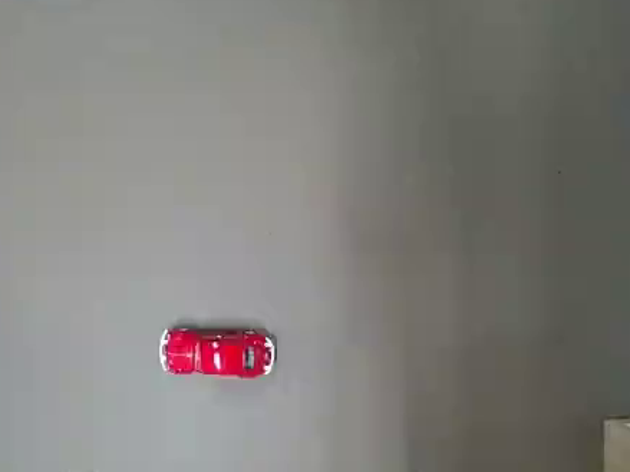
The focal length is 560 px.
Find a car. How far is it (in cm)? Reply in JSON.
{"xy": [217, 355], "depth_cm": 56.0}
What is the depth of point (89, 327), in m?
0.584
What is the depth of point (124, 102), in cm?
55.3
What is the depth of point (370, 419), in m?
0.593
